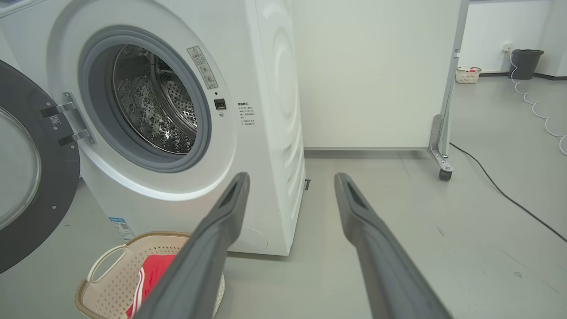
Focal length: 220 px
**Estimate depth: the point at (x=317, y=173).**
Around 110.3 centimeters.

**What's the depth to the point at (x=137, y=255)?**
Around 61.9 centimeters.

**At what distance from the camera does the point at (x=178, y=34) appear?**
Around 40.9 centimeters.

**What's the distance to the point at (x=312, y=94) from the camera position?**
Around 102.8 centimeters.

